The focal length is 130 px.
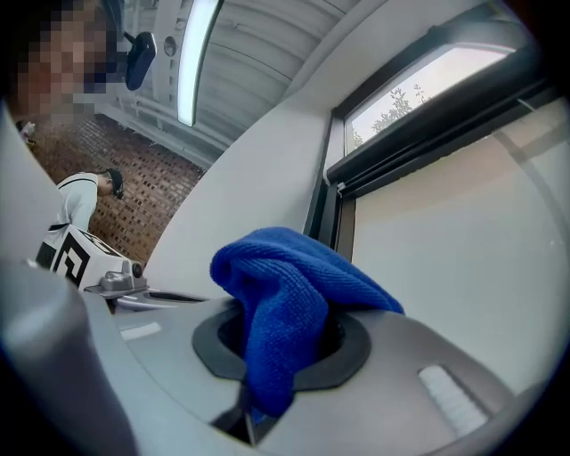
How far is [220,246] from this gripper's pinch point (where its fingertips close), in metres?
0.179

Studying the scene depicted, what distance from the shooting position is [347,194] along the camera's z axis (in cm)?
32.0

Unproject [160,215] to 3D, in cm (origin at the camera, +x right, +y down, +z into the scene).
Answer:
(-141.6, -9.9, 121.5)

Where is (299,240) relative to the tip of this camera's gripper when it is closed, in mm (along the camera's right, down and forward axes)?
(17, -43, -20)

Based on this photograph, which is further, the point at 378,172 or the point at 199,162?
the point at 199,162

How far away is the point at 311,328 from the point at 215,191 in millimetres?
289

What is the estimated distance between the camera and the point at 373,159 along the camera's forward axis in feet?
0.819

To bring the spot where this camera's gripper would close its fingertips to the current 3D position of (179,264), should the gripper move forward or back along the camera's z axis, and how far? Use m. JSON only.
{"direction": "forward", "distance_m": 0.089}

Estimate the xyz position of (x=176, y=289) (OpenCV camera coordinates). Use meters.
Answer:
(-0.185, 0.112, 0.181)

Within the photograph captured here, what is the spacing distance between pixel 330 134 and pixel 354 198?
16.54 inches

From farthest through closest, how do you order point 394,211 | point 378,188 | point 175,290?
point 378,188 → point 394,211 → point 175,290

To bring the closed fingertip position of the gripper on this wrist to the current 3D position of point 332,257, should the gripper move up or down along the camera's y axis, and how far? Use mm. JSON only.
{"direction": "up", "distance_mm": 32}

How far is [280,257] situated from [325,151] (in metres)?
0.554

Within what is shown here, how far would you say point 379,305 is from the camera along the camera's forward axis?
64mm

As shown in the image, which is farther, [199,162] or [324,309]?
[199,162]

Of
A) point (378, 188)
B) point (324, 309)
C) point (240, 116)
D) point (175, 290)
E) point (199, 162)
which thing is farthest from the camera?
point (199, 162)

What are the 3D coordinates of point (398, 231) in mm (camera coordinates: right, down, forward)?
(224, 13, 220)

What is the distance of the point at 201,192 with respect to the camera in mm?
248

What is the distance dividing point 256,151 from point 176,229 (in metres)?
0.282

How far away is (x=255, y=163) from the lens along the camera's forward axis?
33.6 centimetres

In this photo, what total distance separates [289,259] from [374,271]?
248 millimetres

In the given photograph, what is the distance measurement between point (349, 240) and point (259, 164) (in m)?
0.300

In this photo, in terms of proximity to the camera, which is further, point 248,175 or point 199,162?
point 199,162

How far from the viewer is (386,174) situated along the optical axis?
0.801 ft

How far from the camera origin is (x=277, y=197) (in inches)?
13.46

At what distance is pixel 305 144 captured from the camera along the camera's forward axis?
484 mm

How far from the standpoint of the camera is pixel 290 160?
410 millimetres
